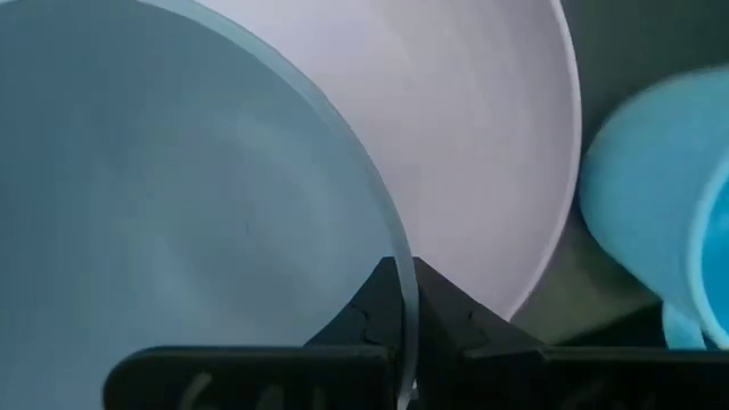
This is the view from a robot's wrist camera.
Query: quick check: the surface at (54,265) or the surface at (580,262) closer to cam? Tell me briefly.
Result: the surface at (54,265)
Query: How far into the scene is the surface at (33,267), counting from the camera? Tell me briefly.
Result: Depth: 4.9 inches.
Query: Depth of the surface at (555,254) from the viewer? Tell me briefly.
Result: That's 6.8 inches.
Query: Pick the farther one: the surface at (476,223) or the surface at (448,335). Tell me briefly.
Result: The surface at (476,223), by depth.
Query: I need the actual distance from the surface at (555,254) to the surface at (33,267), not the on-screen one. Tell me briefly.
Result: They're about 8.2 inches apart.
